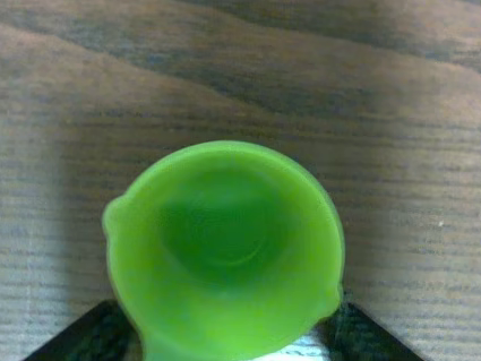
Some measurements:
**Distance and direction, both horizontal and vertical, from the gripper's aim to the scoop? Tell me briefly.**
I'd say 0.1 cm left and 2.5 cm up.

